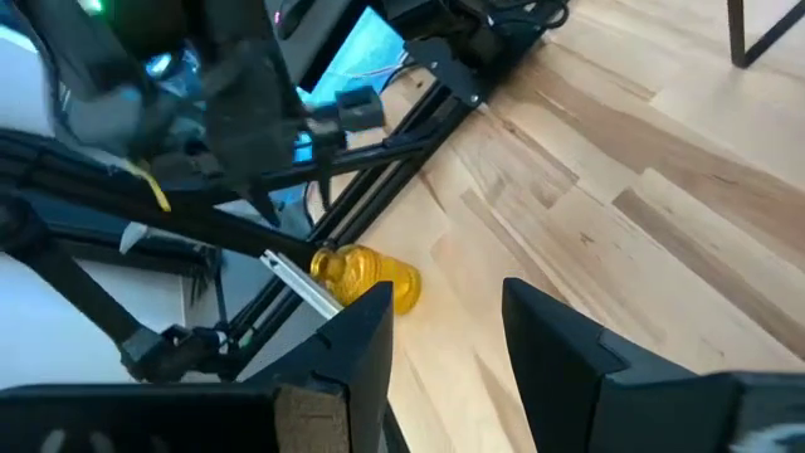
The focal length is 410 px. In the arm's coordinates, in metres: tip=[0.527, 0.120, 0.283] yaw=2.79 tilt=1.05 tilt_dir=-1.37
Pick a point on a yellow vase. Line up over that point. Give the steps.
Yellow vase: at (365, 273)
Spot straight below the gripper: (686, 383)
Offset right in the image ≈ -0.241 m
Offset up in the image ≈ 0.117 m
Image right, in the arm's axes = (cos(yaw), sin(yaw)) = (cos(2.79), sin(2.79)) = (-0.939, 0.344)
Image up, in the arm's axes = (-sin(yaw), cos(yaw)) = (-0.344, -0.939)
Move = offset right × image right + offset up × image up = -0.241 × (-0.939, 0.344) + 0.117 × (-0.344, -0.939) = (0.186, -0.193) m
Target = tip + move = (0.527, 0.120) + (0.186, -0.193) = (0.713, -0.073) m
Distance to move = √(0.186² + (-0.193)²) = 0.268 m
Lined up to begin with (within 0.02 m)? 0.268 ≥ 0.02, so no
